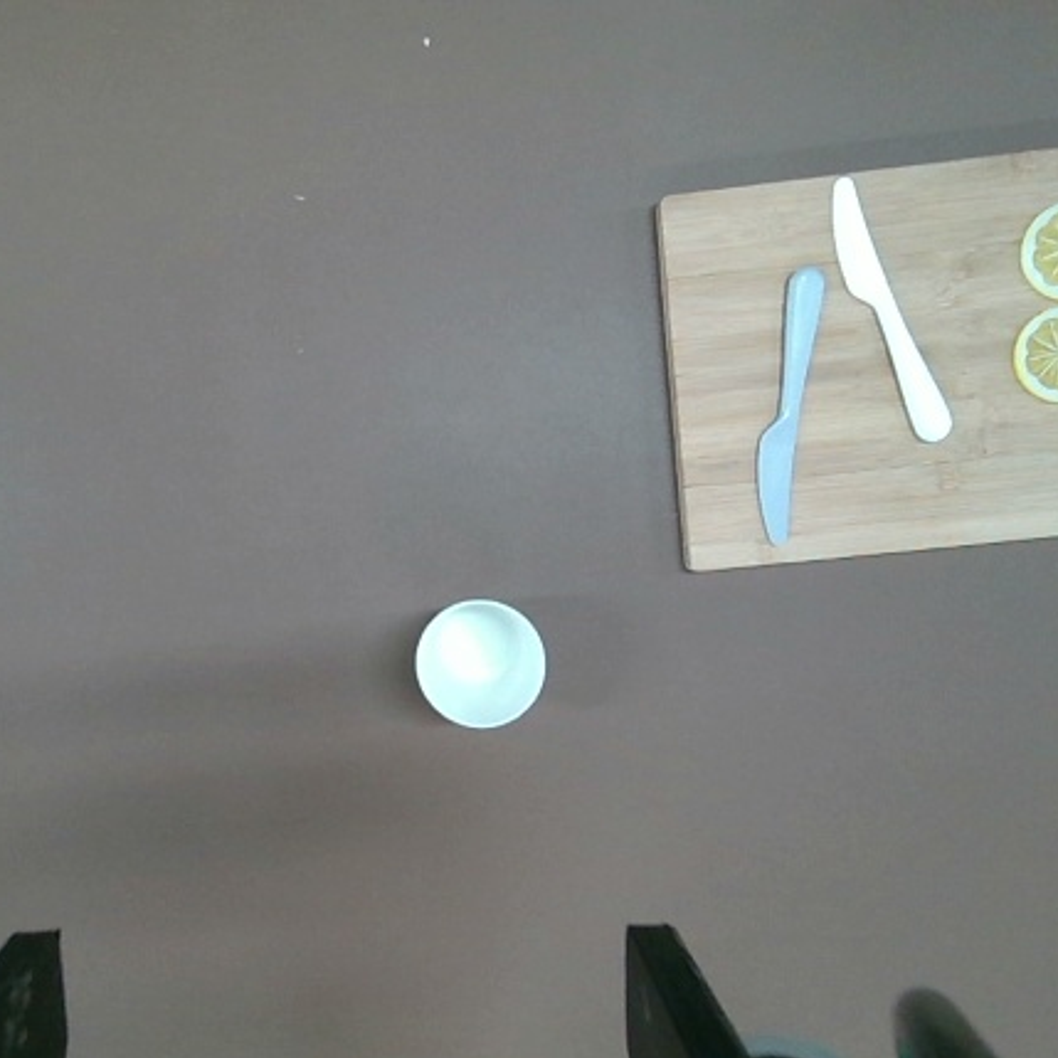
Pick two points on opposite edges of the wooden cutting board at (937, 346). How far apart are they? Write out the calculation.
Physical size ≈ 23.6 cm
Endpoints: (919, 167), (957, 543)
Apparent size = sqrt((957 - 919)^2 + (543 - 167)^2) = 378 px
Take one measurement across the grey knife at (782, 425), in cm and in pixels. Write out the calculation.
Physical size ≈ 16.8 cm
Endpoints: (767, 532), (806, 266)
Apparent size = sqrt((806 - 767)^2 + (532 - 266)^2) = 269 px
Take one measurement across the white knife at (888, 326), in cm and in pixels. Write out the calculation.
Physical size ≈ 16.6 cm
Endpoints: (834, 197), (936, 440)
Apparent size = sqrt((936 - 834)^2 + (440 - 197)^2) = 264 px
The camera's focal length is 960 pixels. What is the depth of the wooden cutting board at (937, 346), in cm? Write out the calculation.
Depth = focal length * physical size / apparent size = 960 * 23.6 / 378 = 59.9 cm
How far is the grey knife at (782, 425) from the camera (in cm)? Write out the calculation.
Depth = focal length * physical size / apparent size = 960 * 16.8 / 269 = 60.0 cm
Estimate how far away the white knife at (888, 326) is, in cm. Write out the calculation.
Depth = focal length * physical size / apparent size = 960 * 16.6 / 264 = 60.4 cm
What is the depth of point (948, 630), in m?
0.621
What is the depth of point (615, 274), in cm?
61.4
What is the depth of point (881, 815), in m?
0.635
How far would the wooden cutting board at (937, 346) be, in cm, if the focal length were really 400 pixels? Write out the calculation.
Depth = focal length * physical size / apparent size = 400 * 23.6 / 378 = 25.0 cm
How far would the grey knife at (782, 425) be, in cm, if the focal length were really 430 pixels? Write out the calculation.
Depth = focal length * physical size / apparent size = 430 * 16.8 / 269 = 26.9 cm
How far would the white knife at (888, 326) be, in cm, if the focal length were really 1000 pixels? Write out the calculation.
Depth = focal length * physical size / apparent size = 1000 * 16.6 / 264 = 62.9 cm
